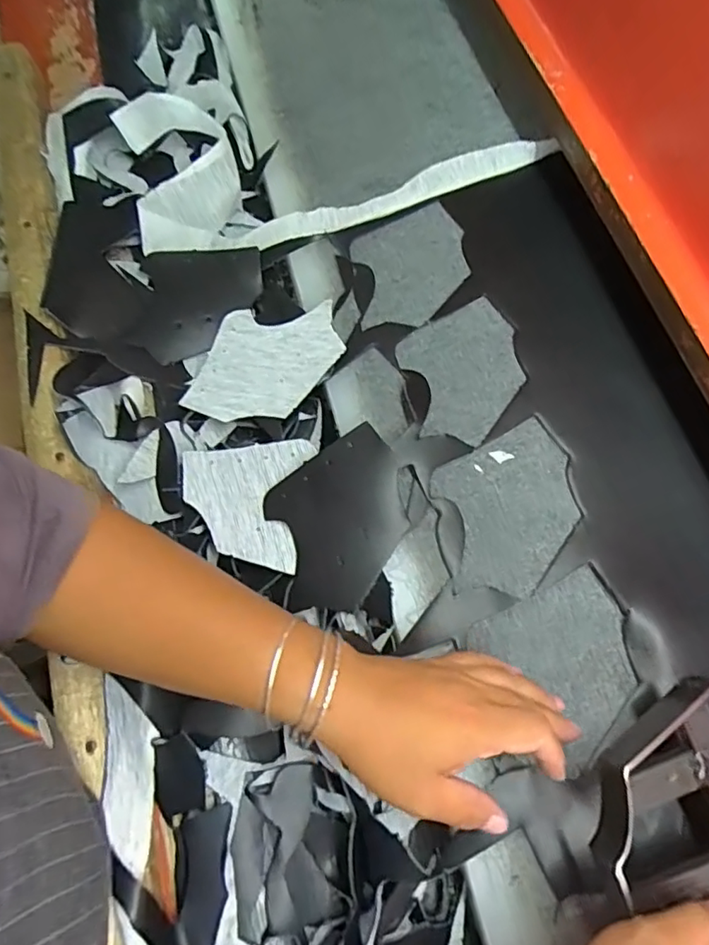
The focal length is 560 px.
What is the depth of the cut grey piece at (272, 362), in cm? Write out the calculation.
Edge pixels: (179, 404), (330, 300)
Physical span ~ 15.3 cm
Apparent span = sqrt((330 - 179)**2 + (404 - 300)**2) = 183 px
Depth = focal length * physical span / apparent span = 560 * 15.3 / 183 = 46.8 cm
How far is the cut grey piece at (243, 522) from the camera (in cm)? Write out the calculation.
Edge pixels: (182, 454), (317, 453)
Physical span ~ 10.2 cm
Apparent span = sqrt((317 - 182)**2 + (454 - 453)**2) = 135 px
Depth = focal length * physical span / apparent span = 560 * 10.2 / 135 = 42.3 cm
